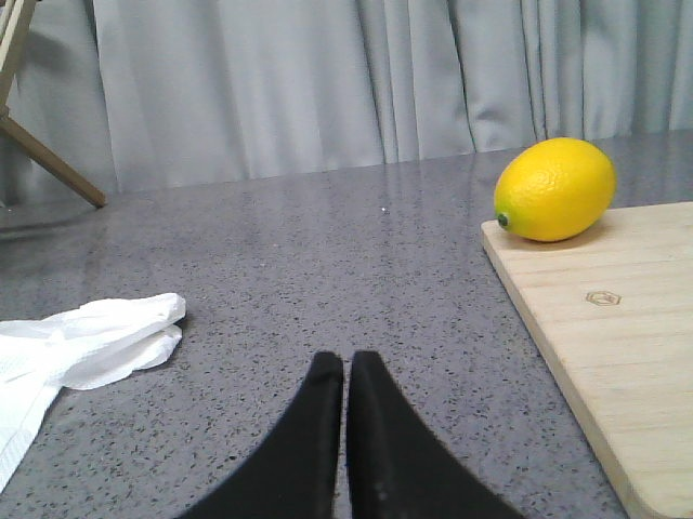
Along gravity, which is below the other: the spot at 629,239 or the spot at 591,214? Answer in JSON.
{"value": "spot at 629,239"}
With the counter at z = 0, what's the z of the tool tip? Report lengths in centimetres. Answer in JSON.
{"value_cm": 9.9}
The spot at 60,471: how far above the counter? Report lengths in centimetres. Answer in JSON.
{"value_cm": 0.0}
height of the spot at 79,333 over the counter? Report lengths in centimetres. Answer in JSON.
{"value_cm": 2.3}
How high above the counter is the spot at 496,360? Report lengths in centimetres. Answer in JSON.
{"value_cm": 0.0}
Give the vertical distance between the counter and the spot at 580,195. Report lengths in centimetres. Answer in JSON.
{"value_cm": 5.7}
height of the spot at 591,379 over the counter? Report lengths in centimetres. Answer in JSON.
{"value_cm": 1.8}
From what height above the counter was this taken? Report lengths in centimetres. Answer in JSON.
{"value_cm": 17.1}
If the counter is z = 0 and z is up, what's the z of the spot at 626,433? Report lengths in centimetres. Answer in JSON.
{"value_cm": 1.8}
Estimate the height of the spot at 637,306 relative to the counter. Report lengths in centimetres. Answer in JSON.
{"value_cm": 1.9}
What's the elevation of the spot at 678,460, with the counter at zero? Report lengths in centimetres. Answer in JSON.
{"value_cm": 1.8}
